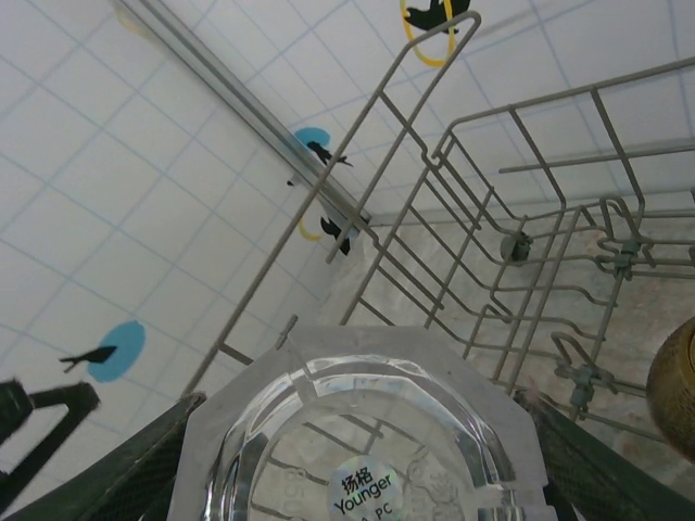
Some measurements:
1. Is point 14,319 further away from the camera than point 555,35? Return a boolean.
True
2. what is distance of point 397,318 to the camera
Roughly 20.5 inches.
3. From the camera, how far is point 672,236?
Roughly 14.0 inches.
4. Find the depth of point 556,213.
Roughly 17.0 inches.
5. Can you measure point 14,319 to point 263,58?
Roughly 16.8 inches.
